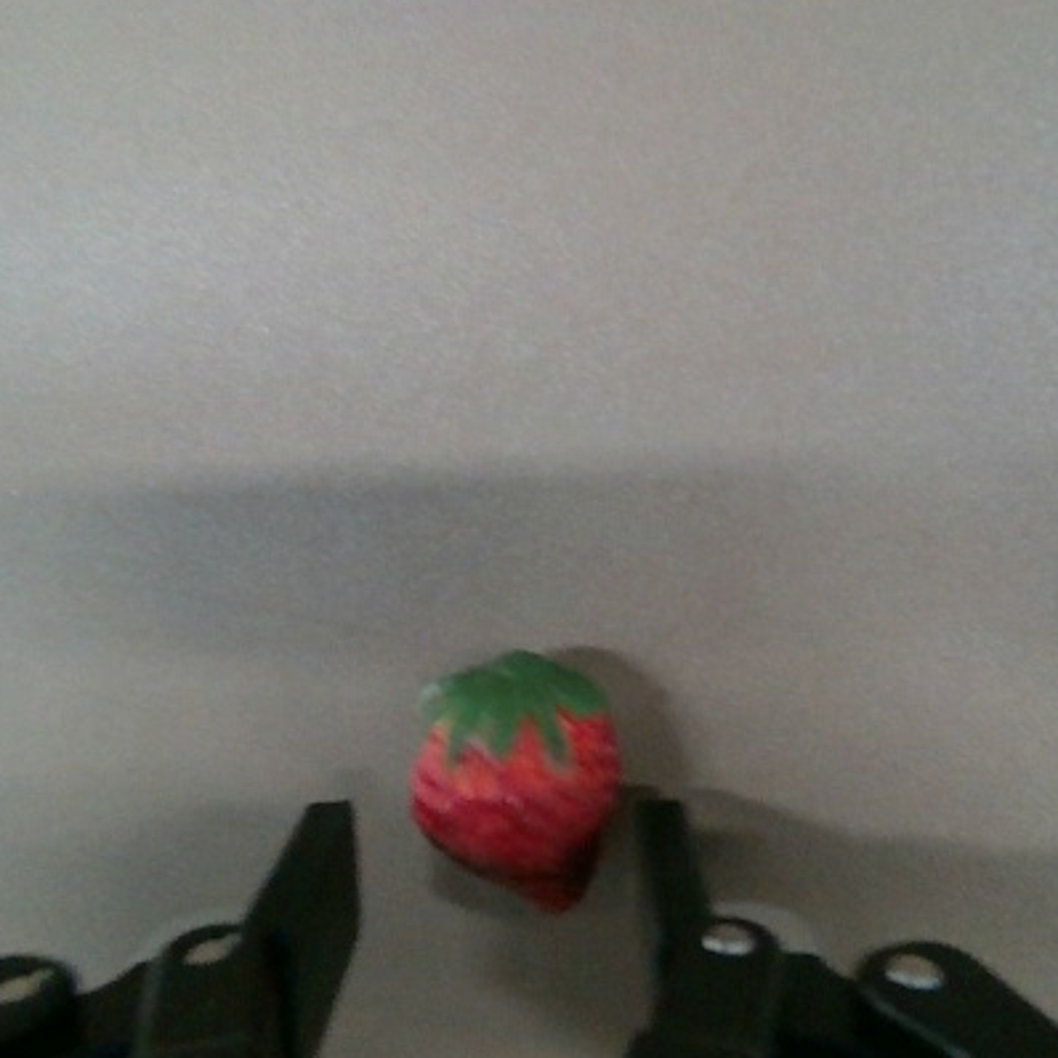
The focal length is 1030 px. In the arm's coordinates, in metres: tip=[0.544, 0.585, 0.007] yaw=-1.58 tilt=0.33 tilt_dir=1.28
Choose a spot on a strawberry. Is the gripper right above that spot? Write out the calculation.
Strawberry: at (517, 777)
Going straight down, the gripper lands at: (494, 851)
Gap right in the image: about 0.011 m
Gap up in the image: about 0.018 m
Image right, in the arm's axes = (cos(yaw), sin(yaw)) = (cos(-1.58), sin(-1.58)) = (-0.009, -1.000)
Image up, in the arm's axes = (-sin(yaw), cos(yaw)) = (1.000, -0.009)
Move = gap right * image right + gap up * image up = 0.011 * (-0.009, -1.000) + 0.018 * (1.000, -0.009) = (0.018, -0.011) m
New position = tip + move = (0.544, 0.585) + (0.018, -0.011) = (0.562, 0.574) m
Length of the move = sqrt(0.018^2 + (-0.011)^2) = 0.021 m
Lined up (within 0.02 m)? 0.021 >= 0.02, so no
